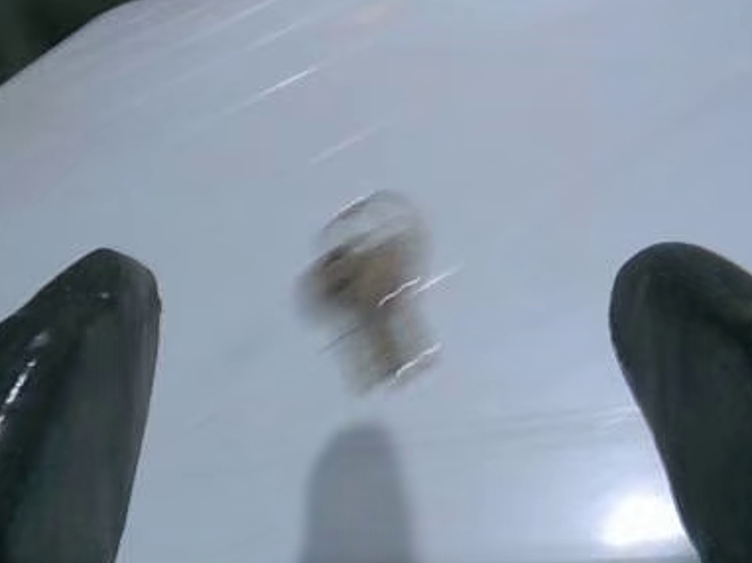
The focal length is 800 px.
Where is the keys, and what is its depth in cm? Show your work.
Position in the image: (373, 284)
Endpoints: (323, 325), (426, 262)
Size in the image = sqrt((426 - 323)**2 + (325 - 262)**2) = 121 px
Real size ~ 3.0 cm
Distance from the camera = focal length * real size / size in the image = 800 * 3.0 / 121 = 19.8 cm
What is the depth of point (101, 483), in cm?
7.8
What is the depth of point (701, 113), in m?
0.227
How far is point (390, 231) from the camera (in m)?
0.217
